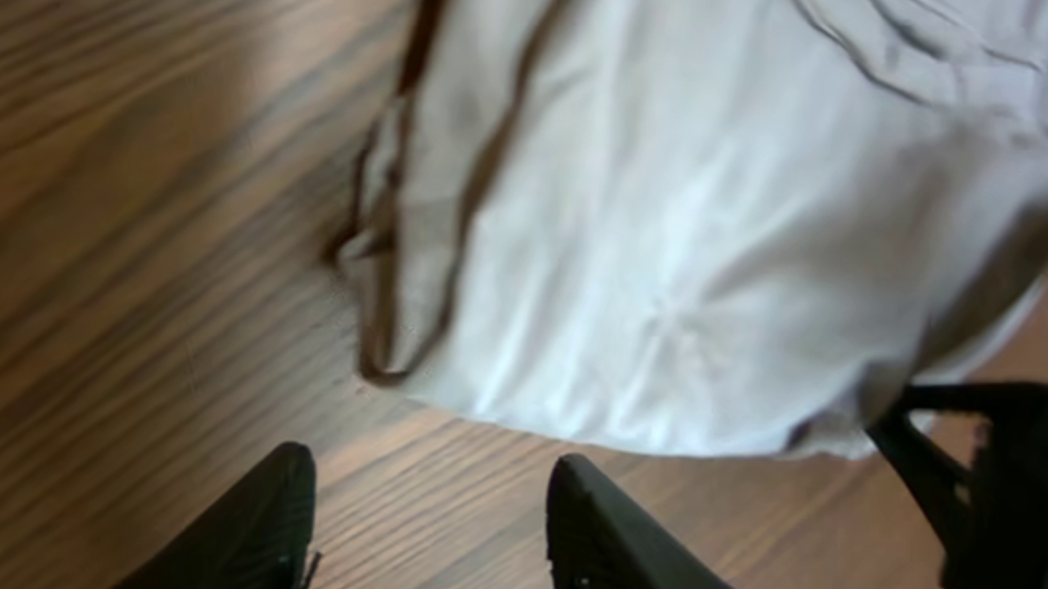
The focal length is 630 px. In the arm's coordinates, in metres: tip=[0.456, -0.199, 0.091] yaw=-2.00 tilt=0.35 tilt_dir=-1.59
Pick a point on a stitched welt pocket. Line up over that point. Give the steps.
Stitched welt pocket: pixel (914, 49)
Going straight down, the gripper lands at: (325, 268)
Error right in the image ≈ 0.213 m
Error up in the image ≈ 0.061 m
Image right, in the arm's axes = (cos(yaw), sin(yaw)) = (cos(-2.00), sin(-2.00)) = (-0.416, -0.909)
Image up, in the arm's axes = (-sin(yaw), cos(yaw)) = (0.909, -0.416)
Move = error right × image right + error up × image up = 0.213 × (-0.416, -0.909) + 0.061 × (0.909, -0.416) = (-0.033, -0.219) m
New position = tip + move = (0.456, -0.199) + (-0.033, -0.219) = (0.423, -0.418) m
Distance to move = √((-0.033)² + (-0.219)²) = 0.221 m
Lined up to begin with (within 0.02 m)? 0.221 ≥ 0.02, so no
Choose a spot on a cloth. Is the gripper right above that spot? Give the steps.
Cloth: pixel (708, 210)
Going straight down, the gripper lands at: (325, 268)
Error right in the image ≈ 0.117 m
Error up in the image ≈ 0.013 m
Image right, in the arm's axes = (cos(yaw), sin(yaw)) = (cos(-2.00), sin(-2.00)) = (-0.416, -0.909)
Image up, in the arm's axes = (-sin(yaw), cos(yaw)) = (0.909, -0.416)
Move = error right × image right + error up × image up = 0.117 × (-0.416, -0.909) + 0.013 × (0.909, -0.416) = (-0.037, -0.112) m
New position = tip + move = (0.456, -0.199) + (-0.037, -0.112) = (0.419, -0.311) m
Distance to move = √((-0.037)² + (-0.112)²) = 0.118 m
Lined up (within 0.02 m)? 0.118 ≥ 0.02, so no
